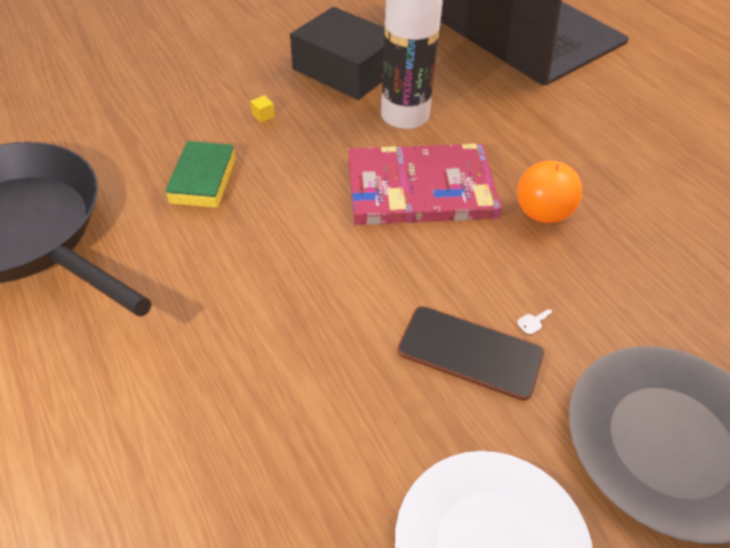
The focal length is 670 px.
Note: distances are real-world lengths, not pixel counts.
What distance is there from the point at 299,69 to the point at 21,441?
2.324ft

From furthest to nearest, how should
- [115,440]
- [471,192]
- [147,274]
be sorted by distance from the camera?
[471,192], [147,274], [115,440]

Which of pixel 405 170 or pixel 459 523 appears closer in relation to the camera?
pixel 459 523

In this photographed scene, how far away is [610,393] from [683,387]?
3.30 inches

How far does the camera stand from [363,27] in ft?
3.570

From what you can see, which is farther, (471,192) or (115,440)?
(471,192)

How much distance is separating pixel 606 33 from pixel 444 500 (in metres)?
0.917

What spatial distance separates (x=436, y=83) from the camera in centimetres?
110.6

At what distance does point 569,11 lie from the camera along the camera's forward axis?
4.072 ft

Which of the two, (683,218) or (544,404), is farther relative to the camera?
(683,218)

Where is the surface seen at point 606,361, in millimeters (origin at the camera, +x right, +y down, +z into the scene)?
(268, 97, 744)

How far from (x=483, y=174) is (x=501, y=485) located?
0.445m

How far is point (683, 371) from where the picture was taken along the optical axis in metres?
0.742

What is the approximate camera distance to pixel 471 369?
743 mm

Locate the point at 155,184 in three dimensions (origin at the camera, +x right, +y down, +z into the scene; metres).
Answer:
(-0.293, -0.125, 0.938)

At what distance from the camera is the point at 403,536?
619mm

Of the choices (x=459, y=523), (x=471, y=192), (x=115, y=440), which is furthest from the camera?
(x=471, y=192)

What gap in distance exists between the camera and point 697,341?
783 mm

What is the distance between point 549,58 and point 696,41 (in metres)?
0.347

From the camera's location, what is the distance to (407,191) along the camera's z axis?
91.0cm

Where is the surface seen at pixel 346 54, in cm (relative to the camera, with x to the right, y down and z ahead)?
(-2.9, -34.0, 103.8)

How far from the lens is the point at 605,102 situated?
1.082m

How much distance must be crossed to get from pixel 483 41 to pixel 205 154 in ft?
1.760
